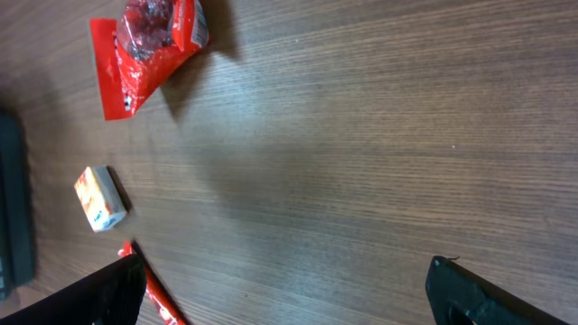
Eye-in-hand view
Distance of the surface at (256, 221) from the lens? -> 287 mm
Distance of the surface at (494, 36) from the lens? -> 184 mm
Distance of the surface at (405, 94) from the lens? -> 212 mm
Distance of the surface at (468, 300) from the lens? -> 74 mm
Distance of the surface at (332, 247) from the lens? -> 253 mm
Distance of the surface at (482, 294) from the lens? -> 69 mm
Give the depth of the surface at (349, 264) relative to the camera. -> 247 mm
